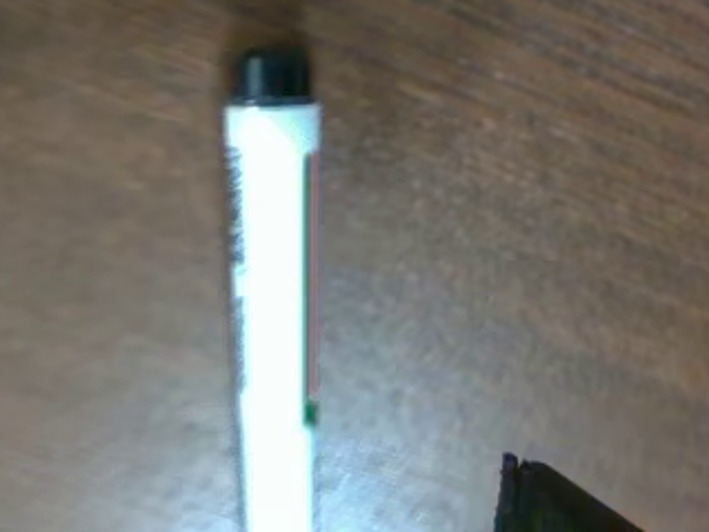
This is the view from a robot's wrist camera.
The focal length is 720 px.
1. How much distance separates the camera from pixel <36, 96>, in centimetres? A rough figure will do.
Maybe 12 cm.
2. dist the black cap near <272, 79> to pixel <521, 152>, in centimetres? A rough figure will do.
Straight line: 5 cm.
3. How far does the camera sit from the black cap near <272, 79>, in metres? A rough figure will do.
0.12 m, roughly.
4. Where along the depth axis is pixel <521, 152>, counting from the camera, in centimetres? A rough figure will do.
14 cm.
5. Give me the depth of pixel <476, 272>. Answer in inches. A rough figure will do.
Close to 6 in.
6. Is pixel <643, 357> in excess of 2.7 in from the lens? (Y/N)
Y
